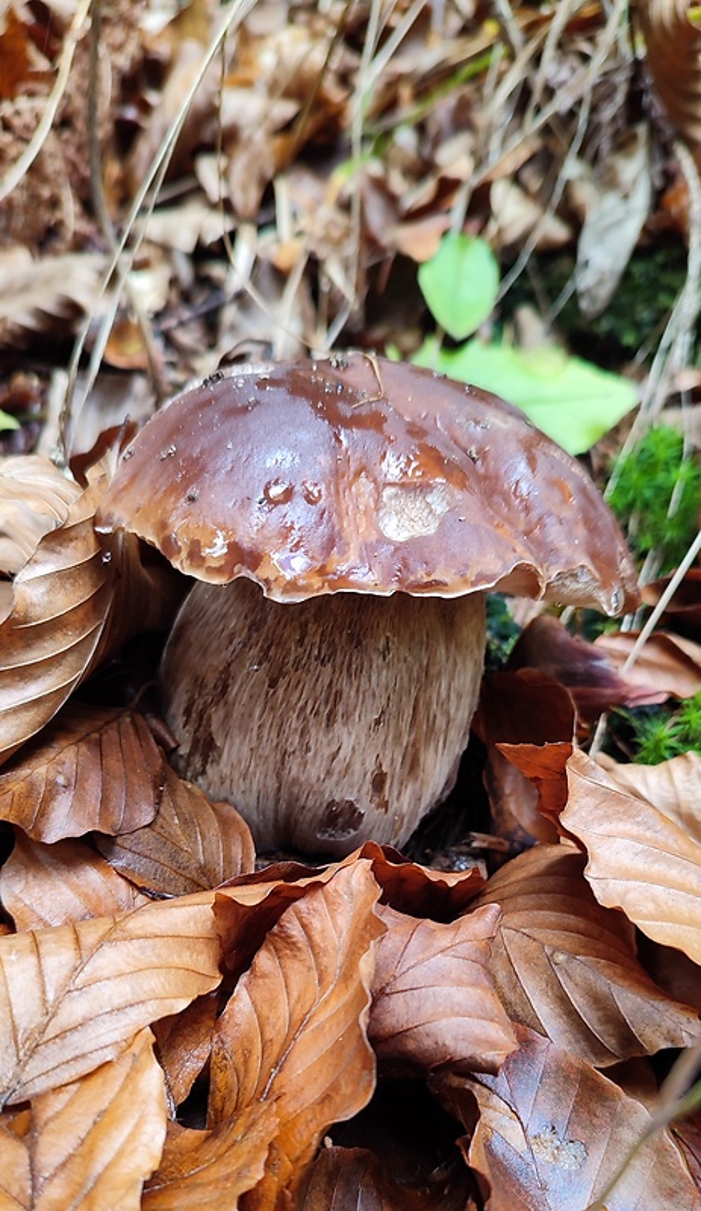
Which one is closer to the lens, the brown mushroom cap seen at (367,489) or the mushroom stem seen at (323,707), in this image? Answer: The brown mushroom cap
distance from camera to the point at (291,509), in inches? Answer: 7.6in
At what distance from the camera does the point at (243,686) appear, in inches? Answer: 9.4in
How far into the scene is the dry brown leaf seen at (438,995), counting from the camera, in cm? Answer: 18.1cm
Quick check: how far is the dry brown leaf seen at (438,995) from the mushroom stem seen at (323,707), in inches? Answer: 2.9in
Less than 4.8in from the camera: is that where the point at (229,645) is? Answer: No
